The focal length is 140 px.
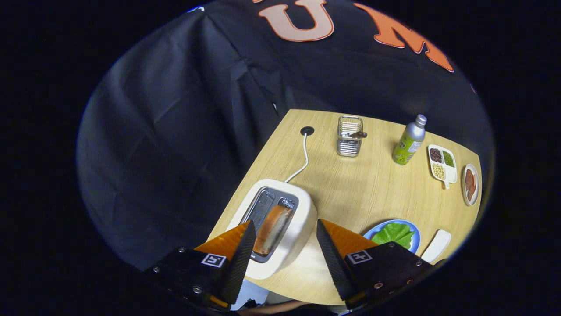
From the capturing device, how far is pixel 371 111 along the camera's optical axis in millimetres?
563

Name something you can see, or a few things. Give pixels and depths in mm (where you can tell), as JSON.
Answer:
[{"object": "green bottle", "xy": [408, 145]}, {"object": "wire holder", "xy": [349, 136]}, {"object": "blue plate", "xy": [415, 238]}, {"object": "white toaster", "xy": [298, 219], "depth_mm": 216}, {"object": "white tray", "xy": [437, 245]}, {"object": "wooden table", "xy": [359, 188], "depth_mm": 367}]

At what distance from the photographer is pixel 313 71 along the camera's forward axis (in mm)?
549

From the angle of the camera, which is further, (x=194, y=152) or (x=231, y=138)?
(x=231, y=138)

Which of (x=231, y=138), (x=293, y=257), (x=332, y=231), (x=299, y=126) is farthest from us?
(x=231, y=138)

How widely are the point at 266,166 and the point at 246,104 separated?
512 millimetres

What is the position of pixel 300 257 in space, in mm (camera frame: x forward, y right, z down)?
(302, 43, 284)

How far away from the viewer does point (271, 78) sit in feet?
2.329

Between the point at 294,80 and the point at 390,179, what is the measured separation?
2.362 ft

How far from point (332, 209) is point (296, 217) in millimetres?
187

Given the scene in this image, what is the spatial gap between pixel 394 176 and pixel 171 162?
0.915m

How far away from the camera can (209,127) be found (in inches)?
26.57

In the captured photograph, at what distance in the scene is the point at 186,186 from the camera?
61.7cm

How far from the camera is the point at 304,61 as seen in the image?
19.96 inches

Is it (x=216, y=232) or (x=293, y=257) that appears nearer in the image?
(x=293, y=257)

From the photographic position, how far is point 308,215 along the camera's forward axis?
22.3 centimetres

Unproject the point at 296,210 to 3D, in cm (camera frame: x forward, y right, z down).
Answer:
(22.5, 2.0, 8.8)

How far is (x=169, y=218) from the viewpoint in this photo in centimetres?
51.3
